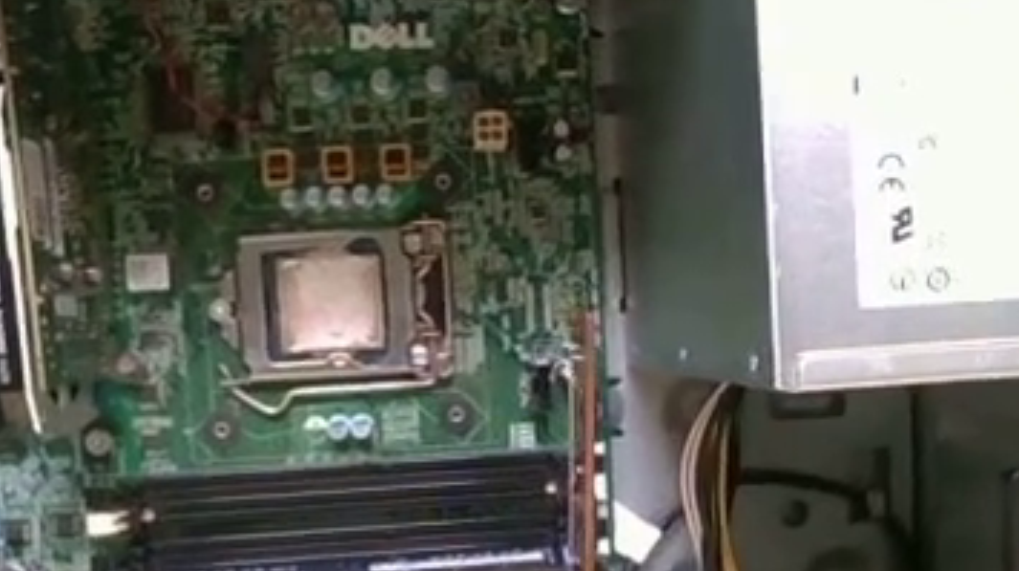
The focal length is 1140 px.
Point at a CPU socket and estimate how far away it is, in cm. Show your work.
Location: (331, 305)
Edges: (233, 309), (449, 300)
Span in pixels = sqrt((449 - 233)^2 + (309 - 300)^2) = 216 px
Real span ≈ 6.8 cm
Depth = focal length * real span / span in pixels = 1140 * 6.8 / 216 = 35.9 cm
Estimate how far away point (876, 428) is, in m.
0.39
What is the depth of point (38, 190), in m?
0.30
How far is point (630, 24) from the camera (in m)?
0.34
